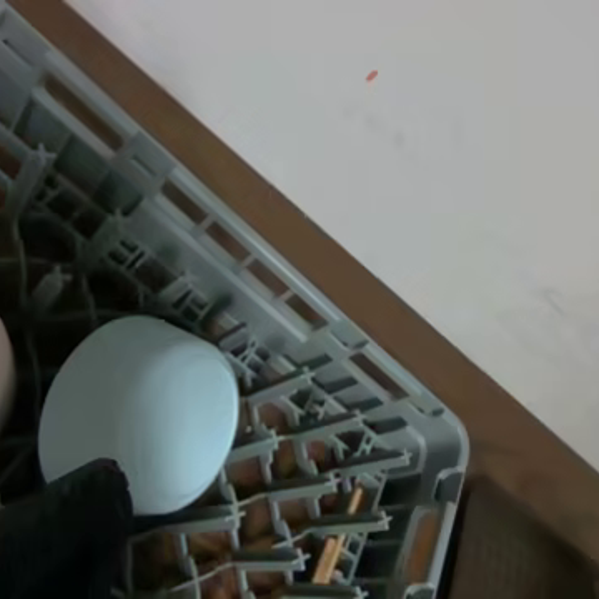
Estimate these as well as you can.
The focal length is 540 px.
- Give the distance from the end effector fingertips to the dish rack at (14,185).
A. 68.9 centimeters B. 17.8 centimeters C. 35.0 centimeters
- C
